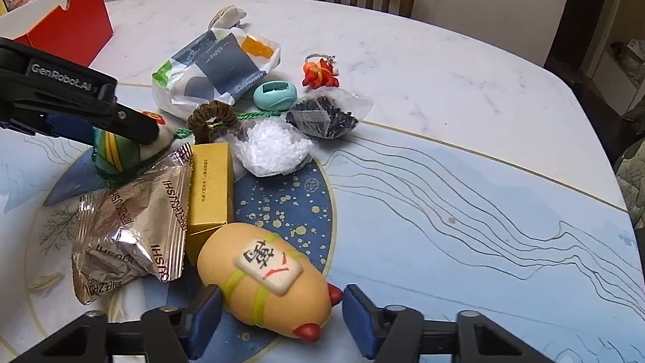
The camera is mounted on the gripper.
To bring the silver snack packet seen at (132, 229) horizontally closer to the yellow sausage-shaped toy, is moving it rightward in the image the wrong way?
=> no
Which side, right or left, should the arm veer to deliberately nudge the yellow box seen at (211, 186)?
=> left
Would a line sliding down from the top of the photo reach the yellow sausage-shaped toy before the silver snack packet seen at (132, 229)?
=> no
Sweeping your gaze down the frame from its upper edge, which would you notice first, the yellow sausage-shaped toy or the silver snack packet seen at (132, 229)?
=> the silver snack packet
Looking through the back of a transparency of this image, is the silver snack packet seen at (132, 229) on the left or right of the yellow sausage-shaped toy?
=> right
